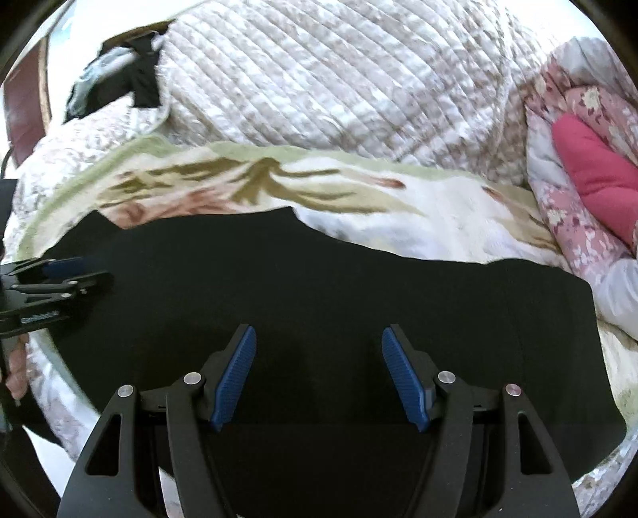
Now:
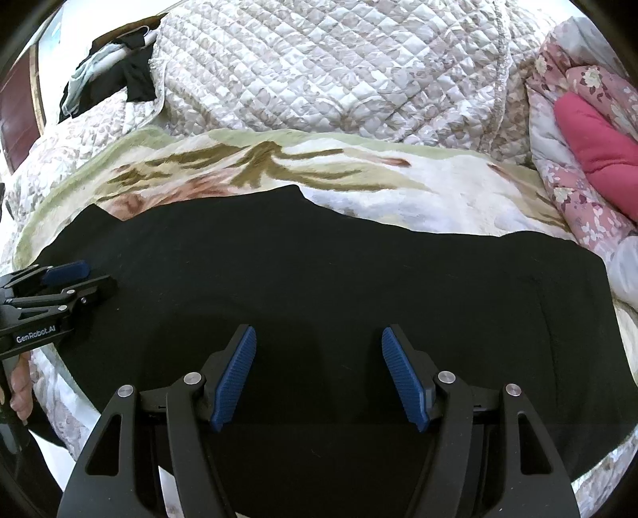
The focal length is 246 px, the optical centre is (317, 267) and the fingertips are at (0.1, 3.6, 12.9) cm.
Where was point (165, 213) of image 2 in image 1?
[165, 225]
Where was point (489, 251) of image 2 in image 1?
[474, 276]
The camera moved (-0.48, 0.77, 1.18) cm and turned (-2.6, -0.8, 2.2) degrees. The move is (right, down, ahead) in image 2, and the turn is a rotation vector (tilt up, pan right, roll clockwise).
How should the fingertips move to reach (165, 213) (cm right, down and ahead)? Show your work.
Match in image 1: (165, 225)
Lens distortion: too large to triangulate
Depth ≈ 20.7 cm
Right of the camera ≈ -15.2 cm
Down from the camera ≈ -5.4 cm
From the fingertips = (right, down, depth) − fingertips = (-15.2, -5.4, 20.7) − (0.1, 3.6, 12.9) = (-15.3, -9.0, 7.8) cm
Is that point where the fingertips would close? no
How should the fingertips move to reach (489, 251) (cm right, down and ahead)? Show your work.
Match in image 1: (474, 276)
Lens distortion: too large to triangulate
Depth ≈ 14.4 cm
Right of the camera ≈ 12.3 cm
Down from the camera ≈ -1.1 cm
From the fingertips = (right, down, depth) − fingertips = (12.3, -1.1, 14.4) − (0.1, 3.6, 12.9) = (12.2, -4.7, 1.5) cm
Is that point where the fingertips would close? no
